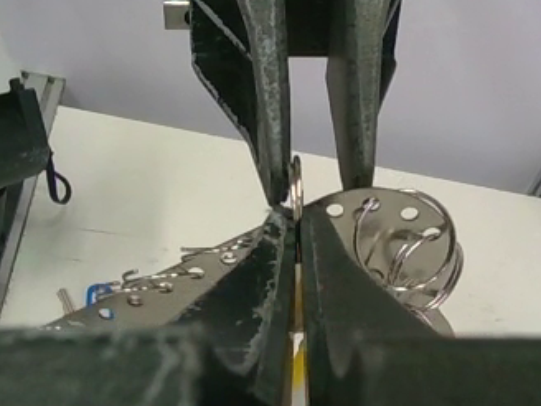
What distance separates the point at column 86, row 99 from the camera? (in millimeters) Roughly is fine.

808 mm

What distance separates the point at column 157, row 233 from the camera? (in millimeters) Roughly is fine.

621 mm

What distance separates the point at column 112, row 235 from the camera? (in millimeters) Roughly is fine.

600 mm

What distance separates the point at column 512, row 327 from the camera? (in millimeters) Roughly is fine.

676 mm

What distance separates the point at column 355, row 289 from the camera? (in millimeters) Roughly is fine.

96 mm

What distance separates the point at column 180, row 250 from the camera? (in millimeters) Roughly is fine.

614 mm

